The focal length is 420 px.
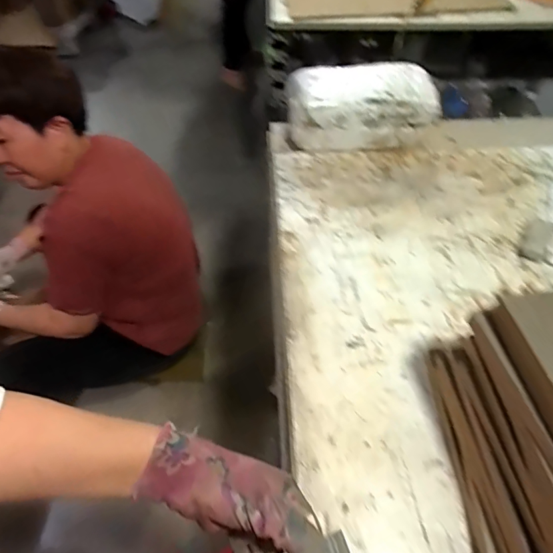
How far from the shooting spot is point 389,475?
438mm

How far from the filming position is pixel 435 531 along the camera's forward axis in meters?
0.410

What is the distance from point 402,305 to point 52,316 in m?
0.847

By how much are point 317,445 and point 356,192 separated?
40.6cm

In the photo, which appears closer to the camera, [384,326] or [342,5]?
[384,326]

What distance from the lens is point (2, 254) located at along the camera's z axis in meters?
1.104

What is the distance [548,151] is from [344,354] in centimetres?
56.3

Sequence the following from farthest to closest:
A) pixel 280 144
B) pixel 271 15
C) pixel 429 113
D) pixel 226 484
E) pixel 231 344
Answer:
pixel 231 344
pixel 271 15
pixel 280 144
pixel 429 113
pixel 226 484

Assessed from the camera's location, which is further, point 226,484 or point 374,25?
point 374,25

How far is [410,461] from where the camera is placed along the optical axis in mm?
448

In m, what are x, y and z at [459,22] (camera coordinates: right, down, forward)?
(0.482, -0.668, 1.116)

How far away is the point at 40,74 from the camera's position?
822mm

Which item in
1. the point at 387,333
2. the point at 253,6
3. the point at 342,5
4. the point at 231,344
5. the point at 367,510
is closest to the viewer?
the point at 367,510

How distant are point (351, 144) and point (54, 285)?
693 millimetres

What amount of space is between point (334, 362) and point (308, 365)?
32mm

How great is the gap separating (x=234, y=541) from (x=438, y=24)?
1.257 metres

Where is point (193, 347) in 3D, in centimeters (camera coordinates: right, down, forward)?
(-26.7, 22.9, 136.5)

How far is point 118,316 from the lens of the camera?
3.369 ft

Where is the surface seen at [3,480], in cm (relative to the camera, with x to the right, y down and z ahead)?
(-18.8, 14.0, 29.1)

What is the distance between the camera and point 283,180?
2.332 ft

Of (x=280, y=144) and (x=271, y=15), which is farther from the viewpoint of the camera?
(x=271, y=15)

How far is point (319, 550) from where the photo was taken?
29.1 cm

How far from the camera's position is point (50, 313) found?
3.378ft
